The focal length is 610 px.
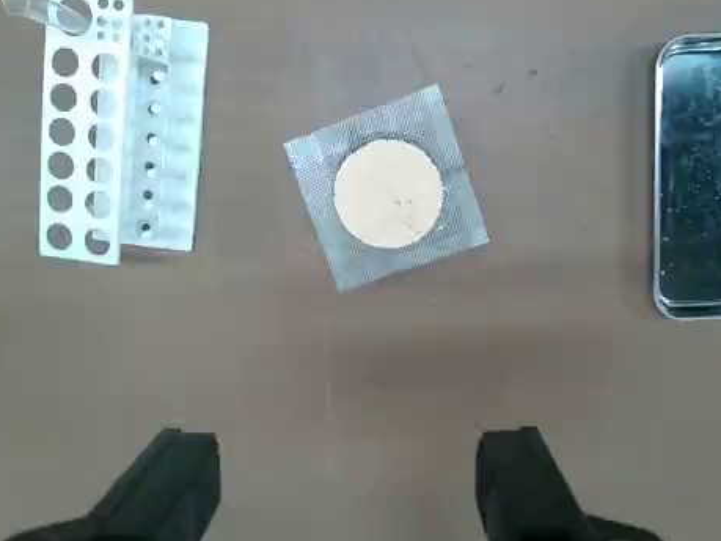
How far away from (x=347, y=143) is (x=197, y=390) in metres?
0.330

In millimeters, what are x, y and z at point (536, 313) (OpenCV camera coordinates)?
(175, 43, 595)

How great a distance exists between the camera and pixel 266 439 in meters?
0.648

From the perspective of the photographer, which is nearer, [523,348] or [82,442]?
[523,348]

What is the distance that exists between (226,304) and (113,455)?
21.4 centimetres

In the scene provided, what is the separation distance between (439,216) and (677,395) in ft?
1.091

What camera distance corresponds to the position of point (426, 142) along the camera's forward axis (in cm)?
45.6

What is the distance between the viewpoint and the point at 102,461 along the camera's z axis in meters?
0.672

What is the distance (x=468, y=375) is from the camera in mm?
614

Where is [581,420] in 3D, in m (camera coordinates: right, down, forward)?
(0.226, 0.153, 0.612)

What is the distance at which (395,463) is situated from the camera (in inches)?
25.19

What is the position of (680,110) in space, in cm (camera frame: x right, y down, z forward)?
(29.9, -14.9, 54.4)

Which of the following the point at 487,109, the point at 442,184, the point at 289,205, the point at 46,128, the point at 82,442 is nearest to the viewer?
the point at 442,184

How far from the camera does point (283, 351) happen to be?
62.8 cm

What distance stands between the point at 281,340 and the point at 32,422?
0.290m

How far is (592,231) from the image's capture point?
57.4cm

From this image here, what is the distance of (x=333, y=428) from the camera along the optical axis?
0.639 metres

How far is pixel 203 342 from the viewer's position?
63.4cm

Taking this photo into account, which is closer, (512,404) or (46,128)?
(46,128)

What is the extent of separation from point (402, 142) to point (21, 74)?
0.401m

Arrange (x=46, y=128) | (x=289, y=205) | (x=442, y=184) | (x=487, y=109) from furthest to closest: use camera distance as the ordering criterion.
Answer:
(x=289, y=205) → (x=487, y=109) → (x=46, y=128) → (x=442, y=184)

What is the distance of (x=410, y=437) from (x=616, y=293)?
254mm

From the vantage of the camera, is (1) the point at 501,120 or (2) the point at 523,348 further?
(2) the point at 523,348
